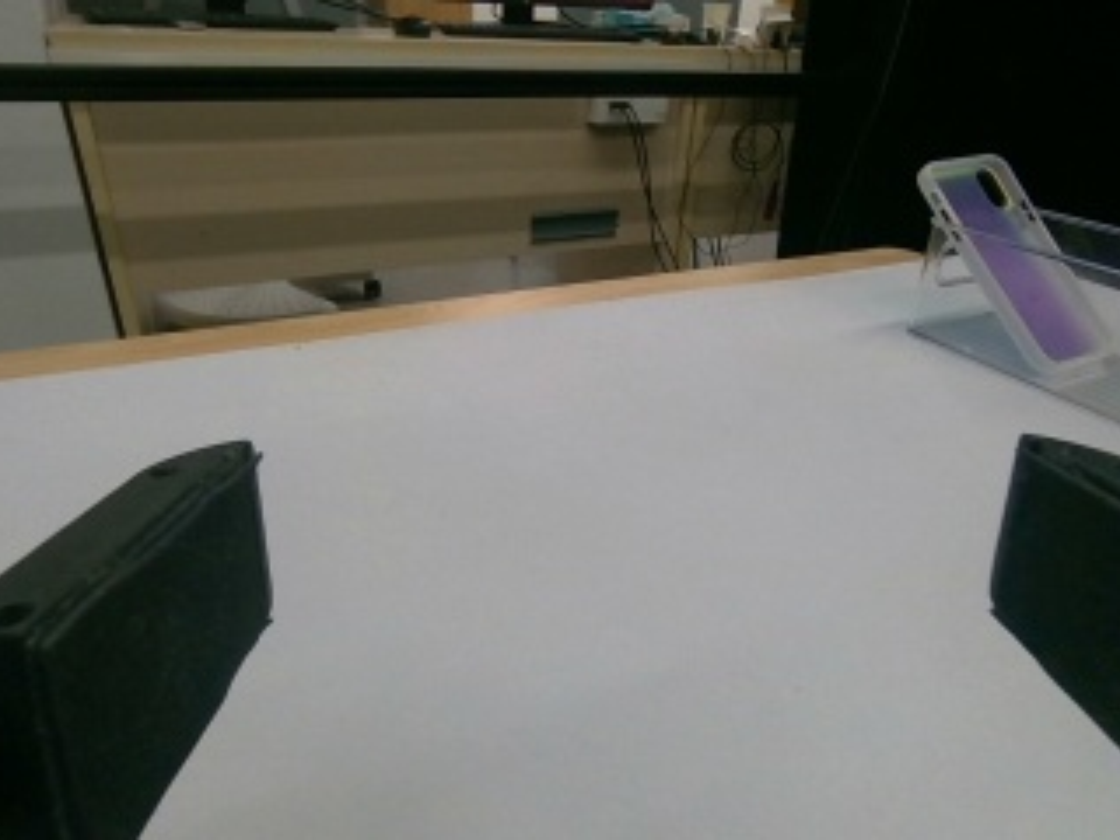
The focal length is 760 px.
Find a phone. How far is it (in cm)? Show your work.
Pixel: (985, 215)
Edges: (950, 159), (1083, 372)
Size in the image = sqrt((1083 - 950)**2 + (372 - 159)**2) = 251 px
Physical size ~ 15.4 cm
Depth = focal length * physical size / size in the image = 760 * 15.4 / 251 = 46.6 cm
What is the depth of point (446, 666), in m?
0.226
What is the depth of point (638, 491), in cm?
31.4
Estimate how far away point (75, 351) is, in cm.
45.7
